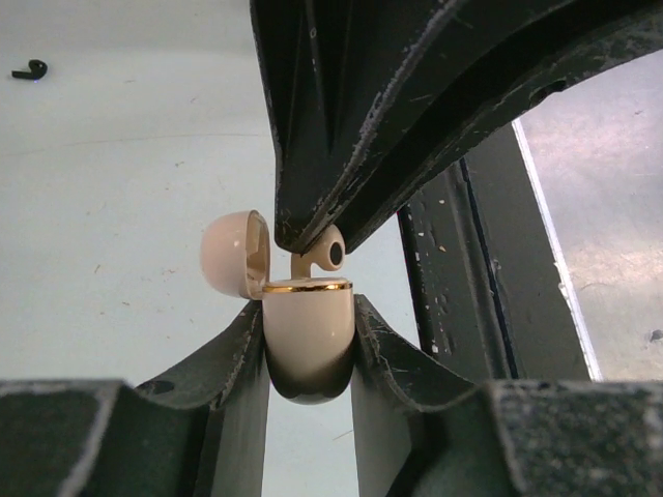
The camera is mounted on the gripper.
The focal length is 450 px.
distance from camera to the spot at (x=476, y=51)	87 mm.
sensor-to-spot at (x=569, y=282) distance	375 mm.
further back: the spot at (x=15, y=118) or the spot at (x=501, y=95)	The spot at (x=15, y=118).
